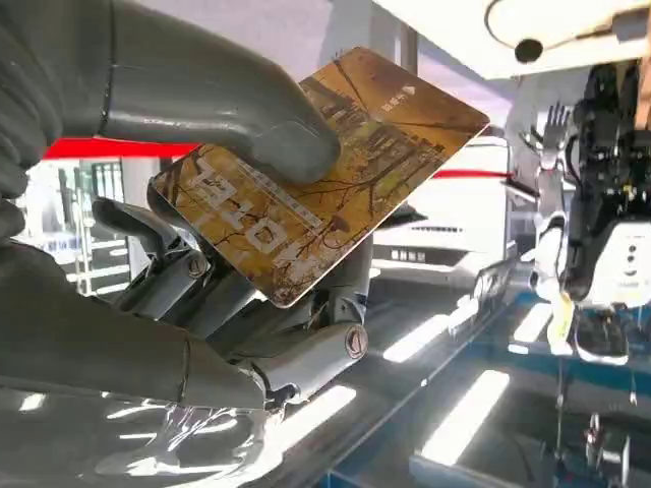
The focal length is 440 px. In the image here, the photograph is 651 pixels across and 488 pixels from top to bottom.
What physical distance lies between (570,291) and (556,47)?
5.913 ft

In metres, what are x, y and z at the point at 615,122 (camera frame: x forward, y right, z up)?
(1.847, 1.232, 0.516)

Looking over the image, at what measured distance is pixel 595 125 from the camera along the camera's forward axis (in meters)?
1.850

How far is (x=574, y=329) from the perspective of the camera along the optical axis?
204.6cm

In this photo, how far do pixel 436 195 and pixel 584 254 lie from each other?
572.3cm

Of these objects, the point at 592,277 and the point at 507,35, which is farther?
the point at 592,277

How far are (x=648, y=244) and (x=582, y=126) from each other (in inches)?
22.34

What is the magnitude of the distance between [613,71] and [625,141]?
0.303 metres

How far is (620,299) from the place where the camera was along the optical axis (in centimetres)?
186.5

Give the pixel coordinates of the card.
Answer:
[318, 178]

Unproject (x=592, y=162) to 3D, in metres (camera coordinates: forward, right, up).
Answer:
(1.885, 1.155, 0.354)

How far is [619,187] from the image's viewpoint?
6.147 feet

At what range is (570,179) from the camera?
196.0 cm

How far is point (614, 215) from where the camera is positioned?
188.0 cm

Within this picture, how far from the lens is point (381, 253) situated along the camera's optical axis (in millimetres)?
7897

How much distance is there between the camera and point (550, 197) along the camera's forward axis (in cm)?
189.7
